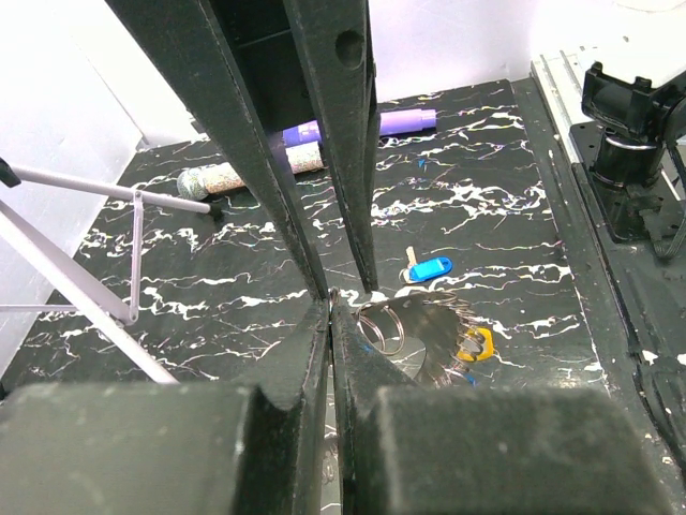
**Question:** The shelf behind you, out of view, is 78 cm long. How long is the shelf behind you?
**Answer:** The shelf behind you is 78 cm long.

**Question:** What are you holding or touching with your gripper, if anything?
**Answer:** a bunch of keys on a ring

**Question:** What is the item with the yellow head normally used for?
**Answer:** opening a lock

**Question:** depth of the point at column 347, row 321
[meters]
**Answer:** 0.124m.

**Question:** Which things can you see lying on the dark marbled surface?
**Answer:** keys, a purple tube, a speckled tube

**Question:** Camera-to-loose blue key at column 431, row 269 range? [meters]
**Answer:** It's about 0.468m away.

